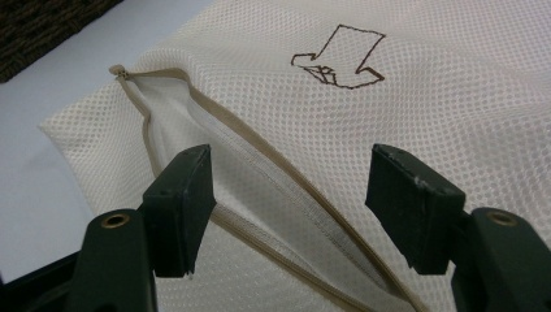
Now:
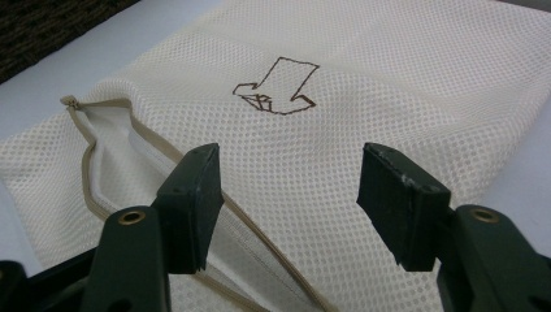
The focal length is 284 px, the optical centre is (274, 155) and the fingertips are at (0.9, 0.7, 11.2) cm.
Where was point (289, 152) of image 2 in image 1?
[355, 130]
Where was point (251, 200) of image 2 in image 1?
[322, 180]
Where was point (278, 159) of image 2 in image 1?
[344, 136]
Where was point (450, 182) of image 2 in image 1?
[542, 168]
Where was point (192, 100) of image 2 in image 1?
[254, 71]
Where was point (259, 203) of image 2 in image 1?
[330, 183]
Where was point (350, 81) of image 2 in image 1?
[421, 52]
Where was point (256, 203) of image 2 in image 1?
[326, 182]
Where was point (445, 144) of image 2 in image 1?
[537, 126]
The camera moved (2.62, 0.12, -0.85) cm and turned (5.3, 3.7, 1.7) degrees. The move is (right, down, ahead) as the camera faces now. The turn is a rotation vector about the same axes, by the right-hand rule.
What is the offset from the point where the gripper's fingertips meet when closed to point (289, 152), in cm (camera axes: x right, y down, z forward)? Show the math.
Match in image 1: (355, 130)
Lens distortion: small
Without the rotation = (355, 130) rotated by (-5.3, -3.7, -1.7) degrees = (335, 154)
Disparity in x = 335 - 289 = 46 px
Pixels from centre = 335 - 274 = 61 px
Depth = (focal length × move right - pixels from centre × move ahead) / disparity = (284 × 2.62 - 61 × (-0.85)) / 46 = (744.08 - (-51.85)) / 46 = 795.93 / 46 = 17.3 cm
Right of the camera = (x - centre x) × depth / focal length = (289 - 274) × 17.3 / 284 = 0.9 cm
Down from the camera = (y - centre y) × depth / focal length = (152 - 155) × 17.3 / 284 = -0.2 cm
Offset = (right, down, depth) - fingertips = (0.9, -0.2, 17.3) - (0.9, 0.7, 11.2) = (0.0, -0.9, 6.1) cm
Would closing now pinch that exact spot? no
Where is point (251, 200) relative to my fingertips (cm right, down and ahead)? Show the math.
Match in image 1: (322, 180)
Lens distortion: small
Without the rotation = (322, 180) rotated by (-5.3, -3.7, -1.7) degrees = (305, 205)
Disparity in x = 305 - 251 = 54 px
Pixels from centre = 305 - 274 = 31 px
Depth = (focal length × move right - pixels from centre × move ahead) / disparity = (284 × 2.62 - 31 × (-0.85)) / 54 = (744.08 - (-26.35)) / 54 = 770.43 / 54 = 14.3 cm
Right of the camera = (x - centre x) × depth / focal length = (251 - 274) × 14.3 / 284 = -1.2 cm
Down from the camera = (y - centre y) × depth / focal length = (200 - 155) × 14.3 / 284 = 2.3 cm
Offset = (right, down, depth) - fingertips = (-1.2, 2.3, 14.3) - (0.9, 0.7, 11.2) = (-2.1, 1.6, 3.1) cm
Would closing now pinch that exact spot? no
